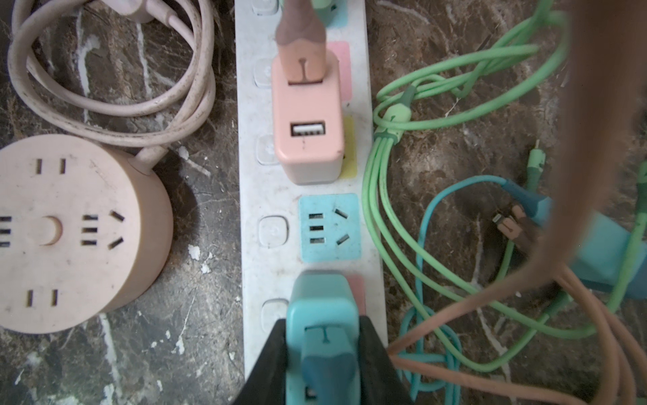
**Question:** Length of the straight line joining the round pink socket @ (70,232) and the vacant teal socket @ (329,227)?
1: 30.7 centimeters
2: 14.0 centimeters
**Answer:** 2

**Question:** The vacant teal socket @ (329,227) width?
1: 7.2 centimeters
2: 4.8 centimeters
3: 3.3 centimeters
**Answer:** 3

**Question:** distance camera the vacant teal socket @ (329,227)
1: 27.0 centimeters
2: 12.5 centimeters
**Answer:** 2

**Question:** When you look at this photo, can you tell me which of the two, the round pink socket @ (70,232) or the pink adapter @ (307,129), is positioned farther away from the camera that took it?
1: the pink adapter
2: the round pink socket
**Answer:** 2

